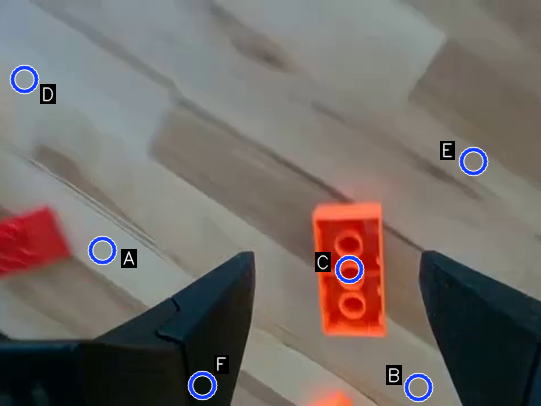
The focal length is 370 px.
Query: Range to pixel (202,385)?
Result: 0.069 meters
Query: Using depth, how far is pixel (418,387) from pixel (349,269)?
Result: 0.109 meters
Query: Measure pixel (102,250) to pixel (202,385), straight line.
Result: 0.195 meters
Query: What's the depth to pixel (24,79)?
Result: 0.223 meters
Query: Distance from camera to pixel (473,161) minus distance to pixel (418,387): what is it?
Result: -0.039 meters
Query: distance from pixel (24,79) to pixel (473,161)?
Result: 0.250 meters
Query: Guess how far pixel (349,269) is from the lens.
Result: 0.158 meters
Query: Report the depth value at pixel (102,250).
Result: 0.241 meters
